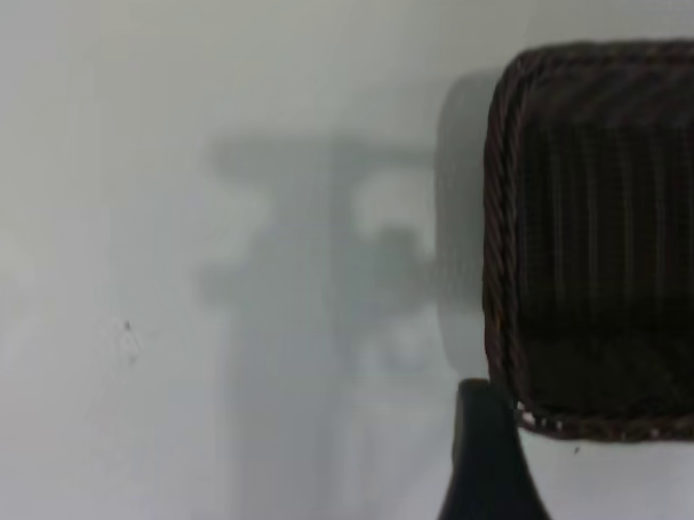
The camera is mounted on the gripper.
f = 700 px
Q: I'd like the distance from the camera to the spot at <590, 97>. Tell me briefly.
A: 40.3 cm.
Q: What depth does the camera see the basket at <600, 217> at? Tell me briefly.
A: Somewhere near 42.2 cm.
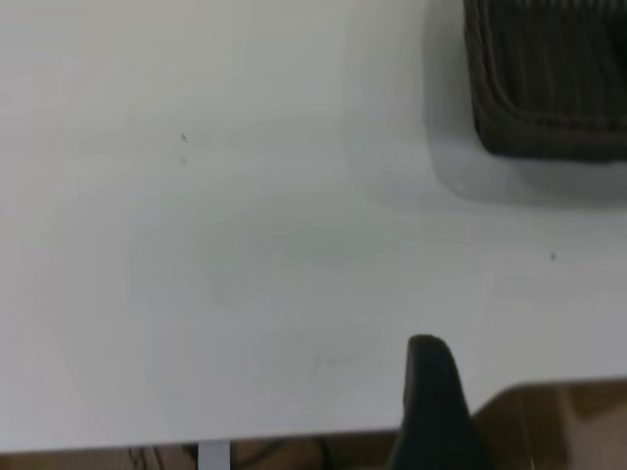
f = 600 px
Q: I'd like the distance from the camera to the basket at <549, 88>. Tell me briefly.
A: 51.4 cm.
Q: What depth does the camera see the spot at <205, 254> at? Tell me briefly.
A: Somewhere near 46.2 cm.
